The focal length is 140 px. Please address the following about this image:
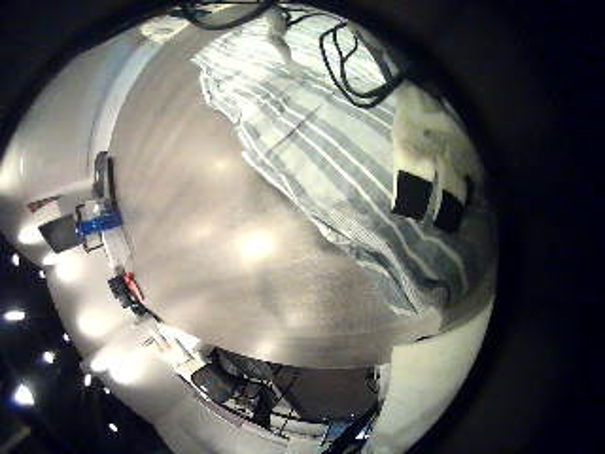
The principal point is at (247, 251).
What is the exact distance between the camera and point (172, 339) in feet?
6.24

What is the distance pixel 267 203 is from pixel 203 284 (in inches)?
8.93

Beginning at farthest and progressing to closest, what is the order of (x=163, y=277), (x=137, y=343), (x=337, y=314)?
(x=137, y=343)
(x=163, y=277)
(x=337, y=314)

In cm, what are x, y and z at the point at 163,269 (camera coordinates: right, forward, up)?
(-25.9, 40.4, -5.6)

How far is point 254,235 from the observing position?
19.6 cm

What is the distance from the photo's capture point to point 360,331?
15.1cm

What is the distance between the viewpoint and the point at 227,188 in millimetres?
192

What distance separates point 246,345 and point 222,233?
0.881ft

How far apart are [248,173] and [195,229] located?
5.77 inches

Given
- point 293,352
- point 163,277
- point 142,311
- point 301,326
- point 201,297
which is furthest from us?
point 142,311

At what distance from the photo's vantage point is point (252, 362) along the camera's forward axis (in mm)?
1004

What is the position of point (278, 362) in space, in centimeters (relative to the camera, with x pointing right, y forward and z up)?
(7.4, 26.5, -25.1)

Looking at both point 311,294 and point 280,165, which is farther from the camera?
point 311,294

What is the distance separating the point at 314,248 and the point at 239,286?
144 millimetres

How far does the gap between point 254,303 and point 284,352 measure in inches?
5.15

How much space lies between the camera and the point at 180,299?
1.338ft

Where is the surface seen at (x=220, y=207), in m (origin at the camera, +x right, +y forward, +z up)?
(-0.040, 0.210, 0.069)

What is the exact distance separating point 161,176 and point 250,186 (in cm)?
23.6

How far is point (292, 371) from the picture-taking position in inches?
55.80

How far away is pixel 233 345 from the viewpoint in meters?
0.34

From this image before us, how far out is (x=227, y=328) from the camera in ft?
1.04

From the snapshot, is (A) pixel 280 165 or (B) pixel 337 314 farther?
(B) pixel 337 314

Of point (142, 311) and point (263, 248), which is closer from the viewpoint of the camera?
point (263, 248)
